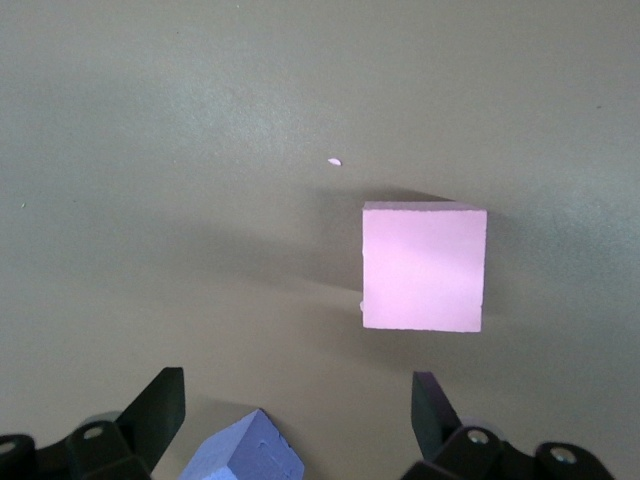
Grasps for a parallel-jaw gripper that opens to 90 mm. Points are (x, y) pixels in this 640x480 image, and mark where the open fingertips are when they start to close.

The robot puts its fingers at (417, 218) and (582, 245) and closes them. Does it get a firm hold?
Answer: No

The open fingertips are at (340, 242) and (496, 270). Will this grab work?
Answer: Yes

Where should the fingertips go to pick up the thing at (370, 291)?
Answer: [[345, 256], [491, 259]]

